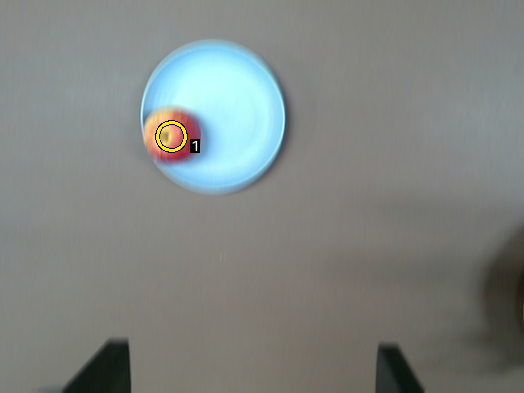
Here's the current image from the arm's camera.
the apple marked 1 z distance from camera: 21.4 in
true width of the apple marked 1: 2.9 in
